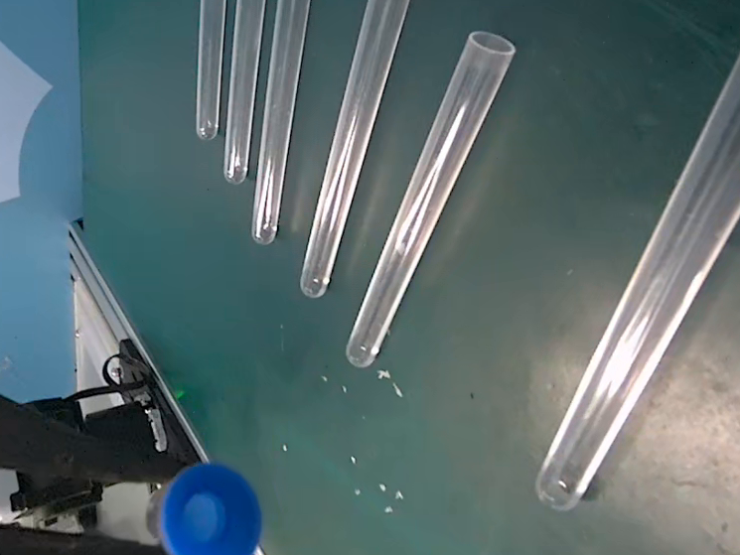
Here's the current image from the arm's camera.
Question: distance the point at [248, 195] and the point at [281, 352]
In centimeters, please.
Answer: 8.9 centimeters.

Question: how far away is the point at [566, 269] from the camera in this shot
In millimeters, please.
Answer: 238 millimeters.

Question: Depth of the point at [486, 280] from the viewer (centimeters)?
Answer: 26.4 centimeters.

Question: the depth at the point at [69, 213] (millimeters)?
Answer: 724 millimeters.

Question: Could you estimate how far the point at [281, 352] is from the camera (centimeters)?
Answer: 39.0 centimeters.

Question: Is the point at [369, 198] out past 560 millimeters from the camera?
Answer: No.

